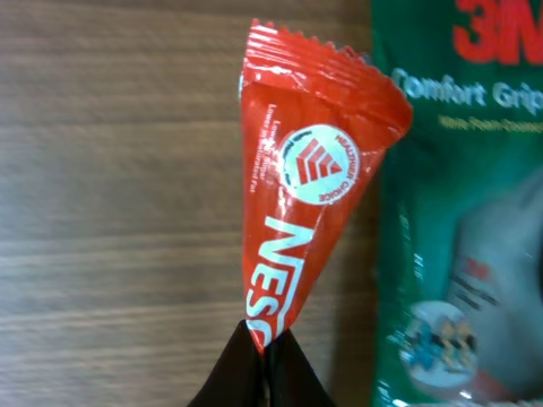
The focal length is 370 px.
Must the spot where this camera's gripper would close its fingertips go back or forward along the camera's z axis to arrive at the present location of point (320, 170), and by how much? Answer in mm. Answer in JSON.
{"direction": "back", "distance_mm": 19}

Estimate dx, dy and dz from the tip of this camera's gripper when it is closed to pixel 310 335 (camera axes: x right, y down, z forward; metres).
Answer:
(0.019, 0.022, 0.063)

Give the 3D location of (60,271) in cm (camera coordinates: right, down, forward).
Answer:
(-8.2, 2.7, 14.1)

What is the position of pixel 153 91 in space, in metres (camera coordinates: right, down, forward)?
(-0.049, -0.046, 0.149)

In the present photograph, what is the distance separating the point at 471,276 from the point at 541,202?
0.046 meters

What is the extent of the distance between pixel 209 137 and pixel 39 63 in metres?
0.072

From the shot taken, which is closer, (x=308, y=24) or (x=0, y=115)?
(x=0, y=115)

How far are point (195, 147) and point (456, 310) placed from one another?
12.4 cm

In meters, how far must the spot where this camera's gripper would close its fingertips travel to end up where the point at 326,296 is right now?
0.070

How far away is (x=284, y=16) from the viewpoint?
0.160 m

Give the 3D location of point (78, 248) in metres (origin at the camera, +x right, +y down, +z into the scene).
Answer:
(-0.076, 0.018, 0.142)

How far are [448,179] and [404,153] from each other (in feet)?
0.070

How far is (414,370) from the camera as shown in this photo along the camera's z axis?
0.467 ft

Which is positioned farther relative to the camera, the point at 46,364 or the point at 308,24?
the point at 308,24

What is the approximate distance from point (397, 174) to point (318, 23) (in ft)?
0.250

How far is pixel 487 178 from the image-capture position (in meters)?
0.155

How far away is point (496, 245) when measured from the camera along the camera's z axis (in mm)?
153

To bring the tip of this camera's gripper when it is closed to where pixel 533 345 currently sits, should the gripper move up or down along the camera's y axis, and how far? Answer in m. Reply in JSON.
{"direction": "down", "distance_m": 0.024}

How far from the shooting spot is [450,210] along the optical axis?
0.151m

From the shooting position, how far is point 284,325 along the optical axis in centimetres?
7.9

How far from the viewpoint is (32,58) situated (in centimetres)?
14.1

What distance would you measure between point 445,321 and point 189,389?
0.348 feet

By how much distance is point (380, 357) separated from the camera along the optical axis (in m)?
0.142

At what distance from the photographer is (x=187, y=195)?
0.150 meters
